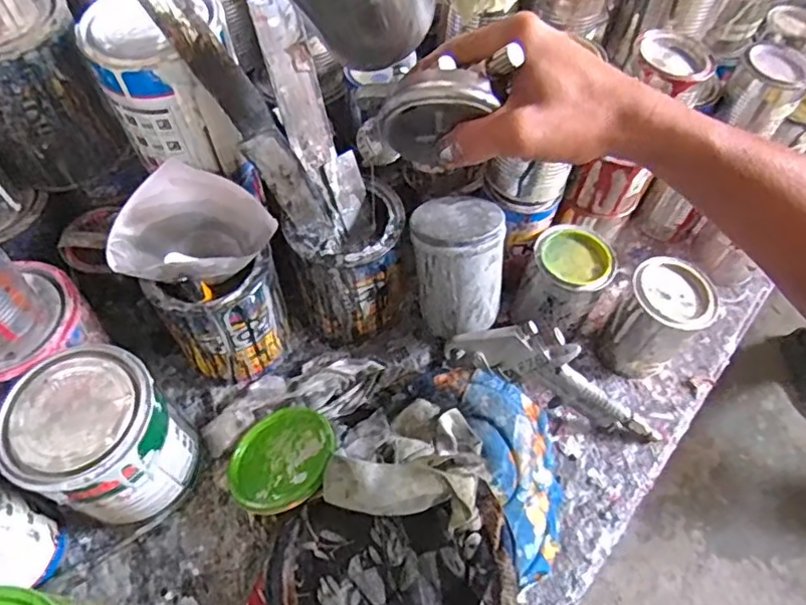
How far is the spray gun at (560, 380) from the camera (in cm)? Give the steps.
Edge pixels: (450, 340), (660, 437)
True span ≈ 20.1 cm
Apparent span = √((660 - 450)² + (437 - 340)²) = 231 px
Focal length ≈ 590 px
Depth = focal length · true span / apparent span = 590 · 20.1 / 231 = 51.3 cm
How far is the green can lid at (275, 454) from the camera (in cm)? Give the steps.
Edge pixels: (230, 455), (332, 455)
True span ≈ 8.5 cm
Apparent span = 332 - 230 = 102 px
Depth = focal length · true span / apparent span = 590 · 8.5 / 102 = 49.2 cm
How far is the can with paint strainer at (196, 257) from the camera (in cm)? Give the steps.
Edge pixels: (139, 185), (284, 354)
True span ≈ 19.6 cm
Apparent span = √((284 - 139)² + (354 - 185)²) = 223 px
Depth = focal length · true span / apparent span = 590 · 19.6 / 223 = 51.9 cm
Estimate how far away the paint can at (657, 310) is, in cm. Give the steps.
Edge pixels: (691, 265), (630, 378)
True span ≈ 12.2 cm
Apparent span = √((691 - 630)² + (378 - 265)²) = 128 px
Depth = focal length · true span / apparent span = 590 · 12.2 / 128 = 56.2 cm
